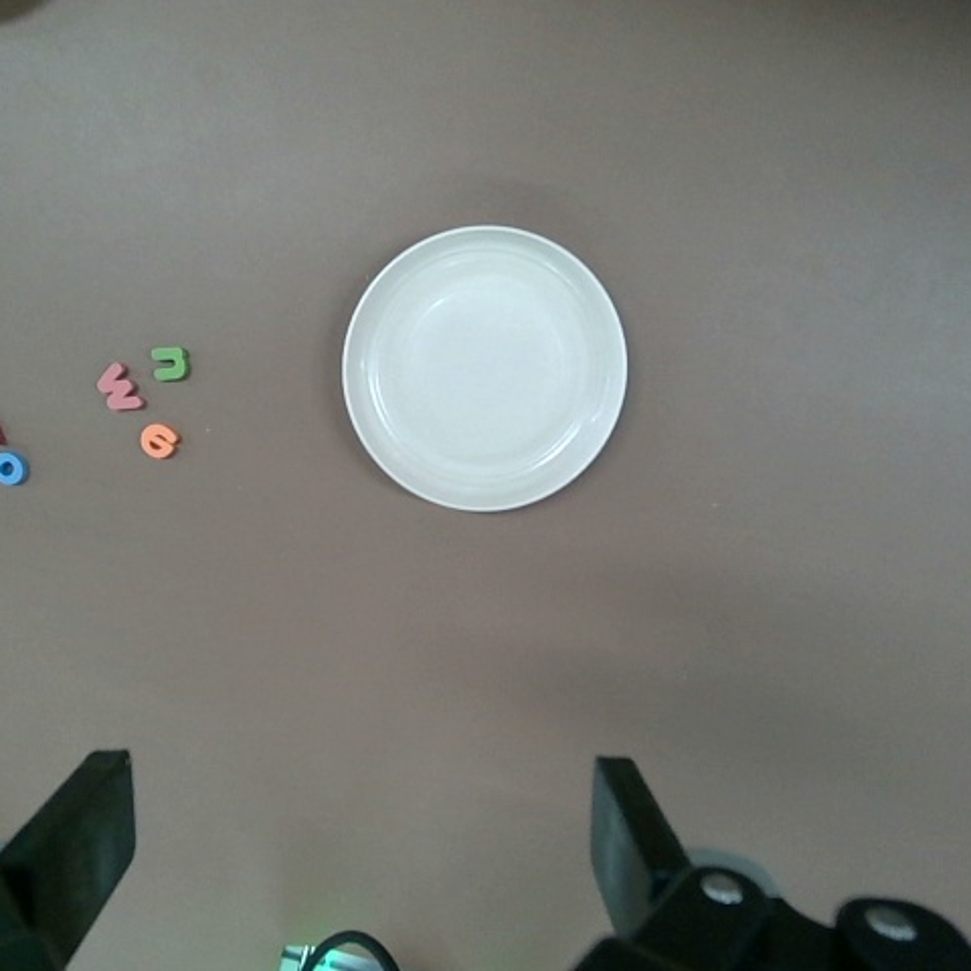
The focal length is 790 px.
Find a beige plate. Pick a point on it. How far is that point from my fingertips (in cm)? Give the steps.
Where the fingertips would meet: pixel (370, 773), depth: about 16.4 cm
Beige plate: pixel (486, 365), depth: about 56.6 cm
Forward = object depth - fingertip depth = 56.6 - 16.4 = 40.2 cm
Right of the fingertips: about 5.7 cm
Down from the fingertips: about -14.9 cm
Total distance = sqrt(forward^2 + right^2 + down^2) = sqrt(40.2^2 + 5.7^2 + (-14.9)^2) = 43.2 cm
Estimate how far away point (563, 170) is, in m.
0.54
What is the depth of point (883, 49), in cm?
51.8
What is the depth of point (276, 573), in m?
0.61
